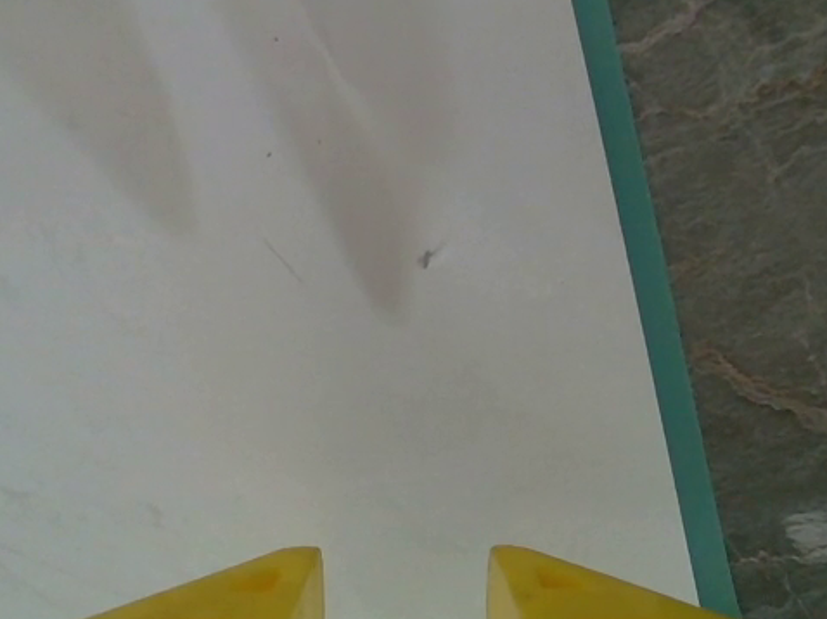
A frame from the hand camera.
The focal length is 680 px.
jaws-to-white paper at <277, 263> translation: 0.8 in to the left / 1.4 in up / 1.1 in forward
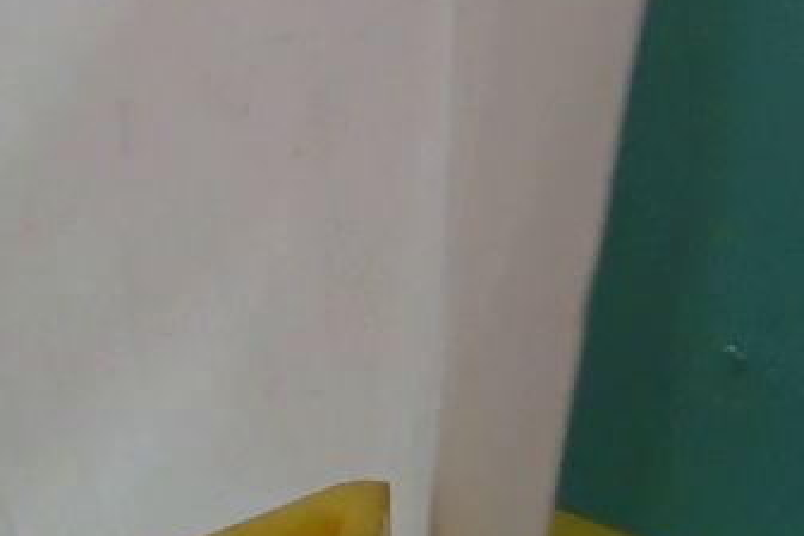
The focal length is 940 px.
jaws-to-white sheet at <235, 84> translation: 1.2 in to the left / 0.7 in up / 3.0 in forward
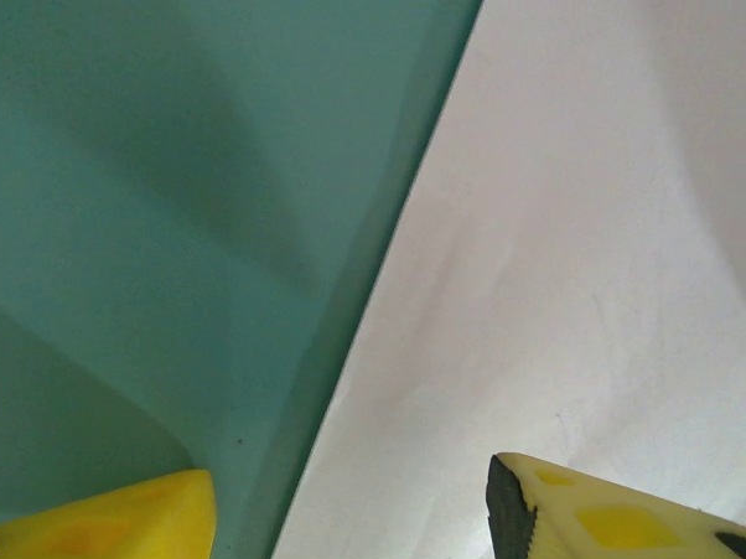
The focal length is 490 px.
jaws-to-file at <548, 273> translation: 1.7 in to the right / 1.2 in up / 1.2 in forward
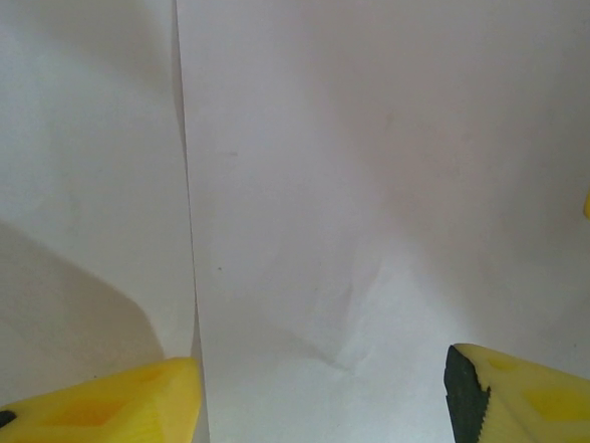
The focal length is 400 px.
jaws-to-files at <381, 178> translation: 0.7 in to the right / 1.2 in up / 1.7 in forward
